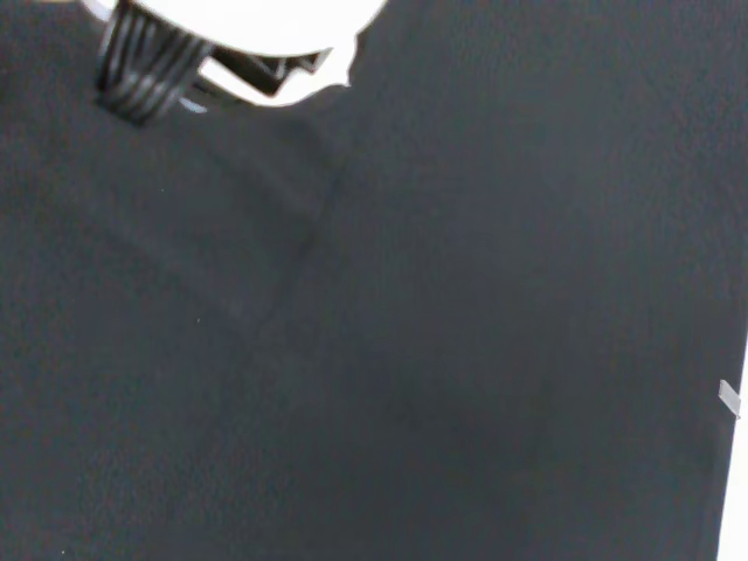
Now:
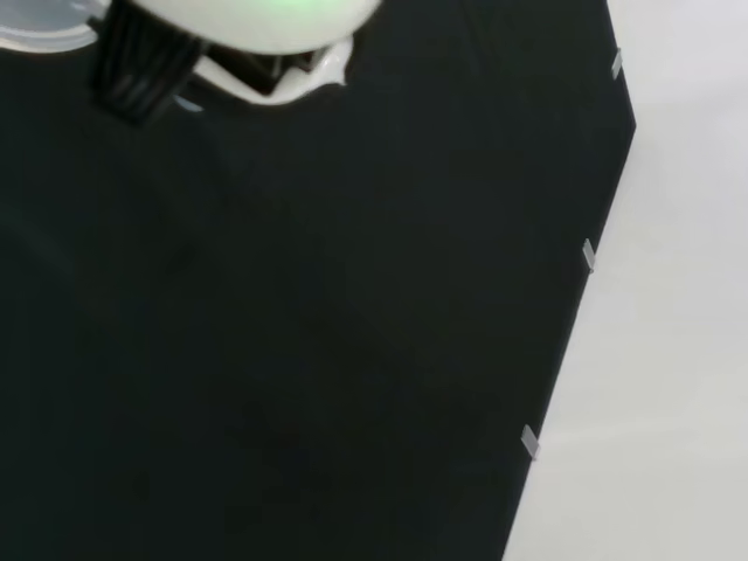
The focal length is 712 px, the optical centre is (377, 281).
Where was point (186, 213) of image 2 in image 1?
[296, 218]
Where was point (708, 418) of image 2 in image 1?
out of view
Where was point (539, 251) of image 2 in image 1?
[696, 193]
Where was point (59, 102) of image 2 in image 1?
[150, 131]
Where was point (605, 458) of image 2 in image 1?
out of view
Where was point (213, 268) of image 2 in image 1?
[333, 268]
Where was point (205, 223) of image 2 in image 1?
[316, 225]
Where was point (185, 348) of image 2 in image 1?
[321, 354]
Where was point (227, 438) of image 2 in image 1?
[382, 440]
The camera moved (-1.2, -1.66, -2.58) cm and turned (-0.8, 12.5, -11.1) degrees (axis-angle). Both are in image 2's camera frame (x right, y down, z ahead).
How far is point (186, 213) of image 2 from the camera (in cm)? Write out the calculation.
In image 1: (296, 218)
Lens distortion: small
Without the rotation = (296, 218) rotated by (0.8, -12.5, 11.1) degrees = (148, 174)
Shift in y = 174 - 213 = -39 px
Pixels from centre = 174 - 281 = -107 px
Depth = (focal length * move down - pixels from centre * move ahead) / shift = (712 * (-1.66) - (-107) * (-2.58)) / (-39) = (-1181.92 - 276.06) / (-39) = -1457.98 / (-39) = 37.4 cm
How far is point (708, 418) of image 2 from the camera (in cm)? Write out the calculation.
In image 1: out of view, so can't triangulate
Depth by eye ≈ 66.2 cm
